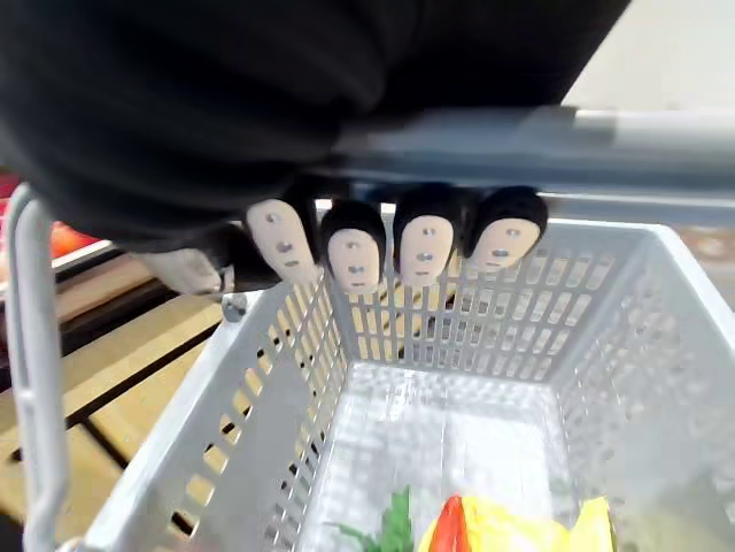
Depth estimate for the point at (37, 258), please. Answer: 0.076 m.
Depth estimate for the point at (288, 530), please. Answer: 0.243 m.
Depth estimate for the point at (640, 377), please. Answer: 0.210 m.
